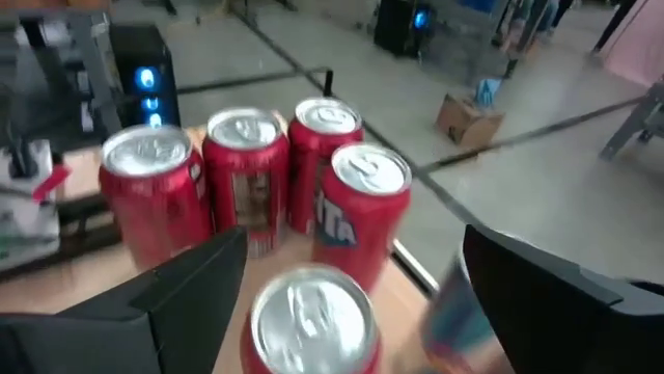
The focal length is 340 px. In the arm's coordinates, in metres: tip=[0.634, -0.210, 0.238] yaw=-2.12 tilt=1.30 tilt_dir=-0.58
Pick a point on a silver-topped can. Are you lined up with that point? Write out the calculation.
Silver-topped can: pixel (310, 318)
Going straight down, the gripper lands at: (343, 328)
Gap right in the image ≈ -0.014 m
Gap up in the image ≈ 0.004 m
Image right, in the arm's axes = (cos(yaw), sin(yaw)) = (cos(-2.12), sin(-2.12)) = (-0.522, -0.853)
Image up, in the arm's axes = (-sin(yaw), cos(yaw)) = (0.853, -0.522)
Move = gap right · image right + gap up · image up = -0.014 · (-0.522, -0.853) + 0.004 · (0.853, -0.522) = (0.011, 0.010) m
Goal = tip + move = (0.634, -0.210) + (0.011, 0.010) = (0.645, -0.200) m
Distance to move = √(0.011² + 0.010²) = 0.015 m
Lined up (within 0.02 m)? 0.015 < 0.02, so yes
